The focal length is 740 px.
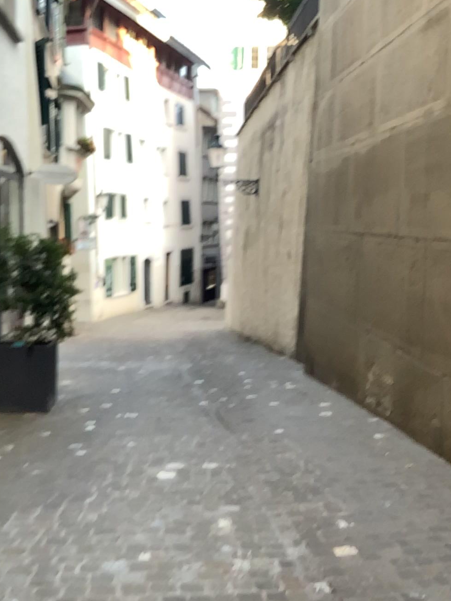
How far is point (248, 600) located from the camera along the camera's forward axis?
2.93 meters

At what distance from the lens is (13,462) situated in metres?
4.70

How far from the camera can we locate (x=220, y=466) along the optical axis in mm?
4728

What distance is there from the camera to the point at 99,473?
14.9 ft

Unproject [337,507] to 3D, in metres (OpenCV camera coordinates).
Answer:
(0.59, 1.09, 3.96)

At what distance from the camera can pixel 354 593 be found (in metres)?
2.97

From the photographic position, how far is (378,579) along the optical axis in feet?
10.1

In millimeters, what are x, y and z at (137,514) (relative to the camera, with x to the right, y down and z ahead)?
(-443, 1079, 3833)

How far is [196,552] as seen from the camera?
3.37 metres

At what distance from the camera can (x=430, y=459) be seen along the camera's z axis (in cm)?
490

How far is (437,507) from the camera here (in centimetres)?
390
